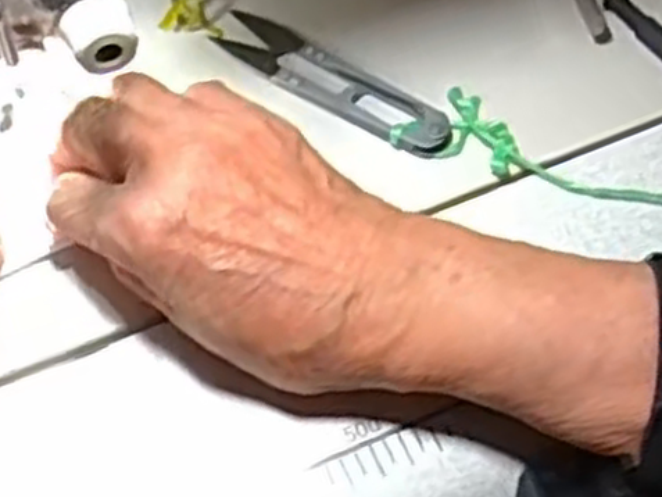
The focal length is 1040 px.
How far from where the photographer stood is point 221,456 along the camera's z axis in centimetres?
32.2

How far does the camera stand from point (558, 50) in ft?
1.315

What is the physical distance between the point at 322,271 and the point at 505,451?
0.274 ft

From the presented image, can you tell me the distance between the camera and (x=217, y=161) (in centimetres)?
30.6

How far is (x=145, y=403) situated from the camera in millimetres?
332

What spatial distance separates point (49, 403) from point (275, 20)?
18.0 centimetres

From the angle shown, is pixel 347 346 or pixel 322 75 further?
pixel 322 75

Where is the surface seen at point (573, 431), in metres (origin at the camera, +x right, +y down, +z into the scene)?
(0.068, 0.051, 0.297)

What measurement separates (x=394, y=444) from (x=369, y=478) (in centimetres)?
1.3

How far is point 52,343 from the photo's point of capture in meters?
0.342

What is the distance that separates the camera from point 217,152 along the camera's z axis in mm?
308

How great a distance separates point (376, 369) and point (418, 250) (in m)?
0.037

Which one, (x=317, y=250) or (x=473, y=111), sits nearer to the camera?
(x=317, y=250)

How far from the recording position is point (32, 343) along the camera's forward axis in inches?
13.43

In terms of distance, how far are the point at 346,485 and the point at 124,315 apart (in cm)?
9.2

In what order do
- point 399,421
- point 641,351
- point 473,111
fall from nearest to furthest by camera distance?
point 641,351, point 399,421, point 473,111

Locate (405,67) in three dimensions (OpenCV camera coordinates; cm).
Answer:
(2.9, -7.0, 40.6)

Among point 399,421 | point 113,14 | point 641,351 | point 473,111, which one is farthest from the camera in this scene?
point 473,111

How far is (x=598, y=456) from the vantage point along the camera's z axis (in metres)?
0.301

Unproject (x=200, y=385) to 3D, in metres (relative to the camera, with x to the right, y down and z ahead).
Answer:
(-0.042, 0.044, 0.333)

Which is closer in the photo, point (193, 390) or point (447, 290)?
point (447, 290)

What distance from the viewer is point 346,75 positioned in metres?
0.392

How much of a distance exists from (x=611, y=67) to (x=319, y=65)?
11.2 centimetres
